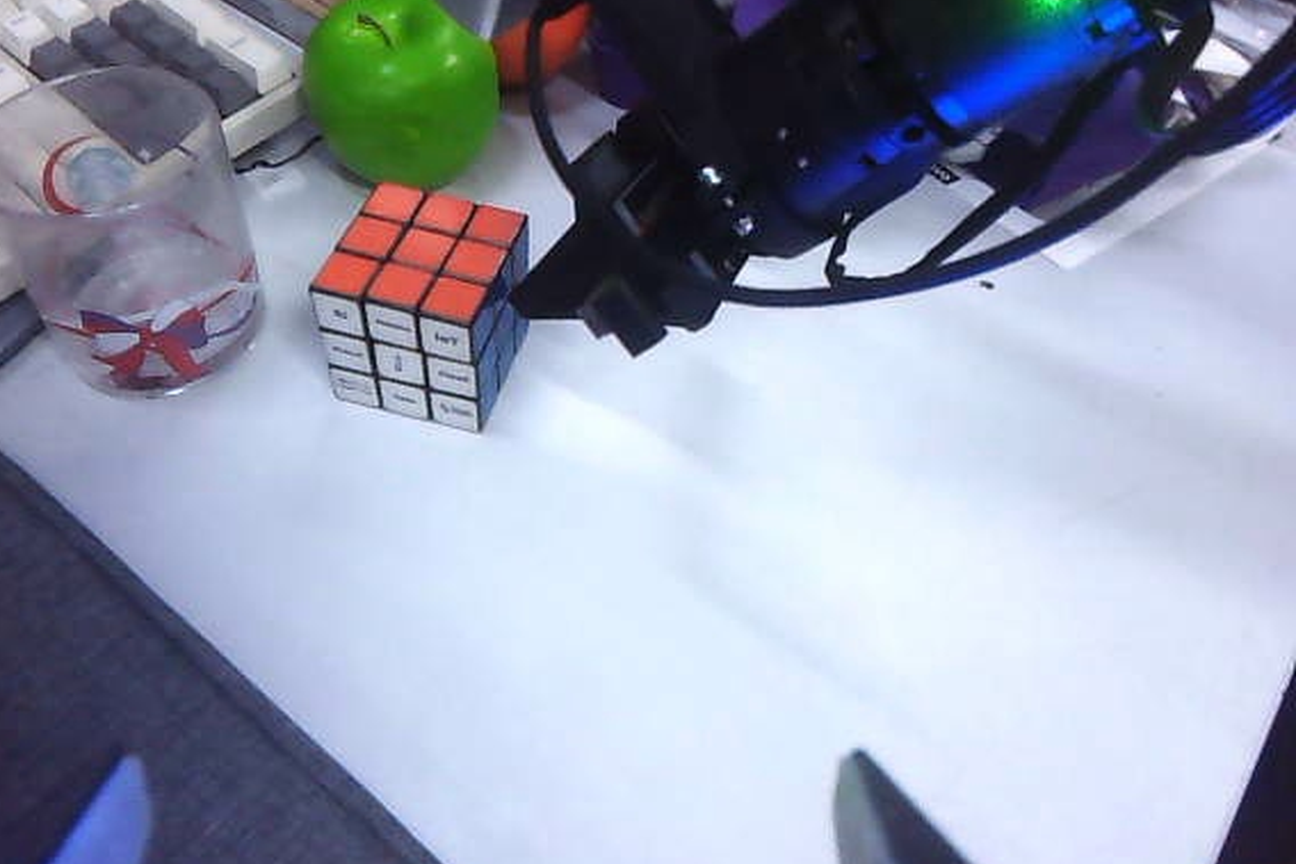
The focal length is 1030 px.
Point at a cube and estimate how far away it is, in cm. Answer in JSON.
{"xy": [420, 329], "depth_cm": 33.7}
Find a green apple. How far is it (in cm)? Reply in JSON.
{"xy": [400, 85], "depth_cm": 41.1}
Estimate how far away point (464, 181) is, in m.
0.47
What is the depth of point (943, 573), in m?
0.34
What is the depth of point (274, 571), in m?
0.34
